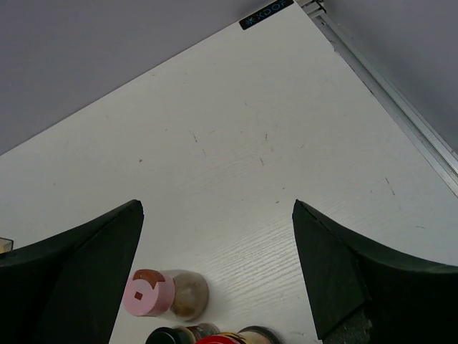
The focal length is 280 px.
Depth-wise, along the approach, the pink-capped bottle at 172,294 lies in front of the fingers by 1.1 cm.
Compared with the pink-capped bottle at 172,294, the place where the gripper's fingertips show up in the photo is higher.
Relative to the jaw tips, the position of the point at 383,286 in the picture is lower.
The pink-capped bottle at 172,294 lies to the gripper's left.
